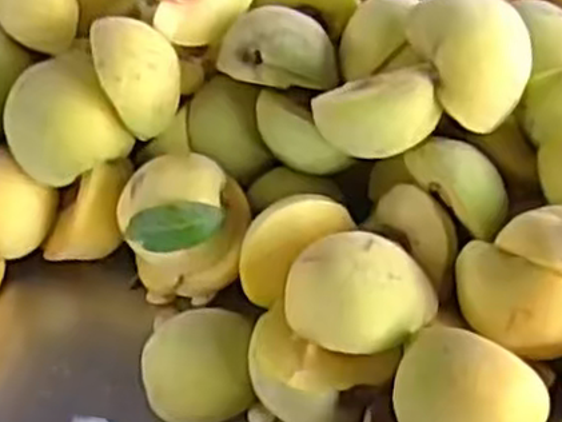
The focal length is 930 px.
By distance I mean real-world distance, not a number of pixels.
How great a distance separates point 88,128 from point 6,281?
10.3 centimetres

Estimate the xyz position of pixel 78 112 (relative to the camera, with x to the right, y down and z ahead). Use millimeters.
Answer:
(-94, -45, 453)

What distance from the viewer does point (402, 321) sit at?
15.39 inches

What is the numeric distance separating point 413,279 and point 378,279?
1.7cm

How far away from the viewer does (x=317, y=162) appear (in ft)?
1.546

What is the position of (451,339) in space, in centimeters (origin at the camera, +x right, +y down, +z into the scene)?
(7.0, 5.3, 37.3)

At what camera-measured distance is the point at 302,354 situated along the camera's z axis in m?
0.405

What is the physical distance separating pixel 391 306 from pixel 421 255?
0.186 feet

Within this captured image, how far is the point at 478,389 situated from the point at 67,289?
0.810 feet

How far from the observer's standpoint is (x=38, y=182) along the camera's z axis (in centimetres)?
47.7

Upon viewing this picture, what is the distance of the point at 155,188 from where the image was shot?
44.4 cm

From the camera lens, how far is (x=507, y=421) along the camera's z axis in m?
0.363

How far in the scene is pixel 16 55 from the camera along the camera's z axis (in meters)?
0.499

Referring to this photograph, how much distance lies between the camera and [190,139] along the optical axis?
492mm

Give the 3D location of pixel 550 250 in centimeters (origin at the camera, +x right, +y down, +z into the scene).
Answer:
(11.3, 1.7, 38.0)

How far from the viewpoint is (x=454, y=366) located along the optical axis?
14.48 inches
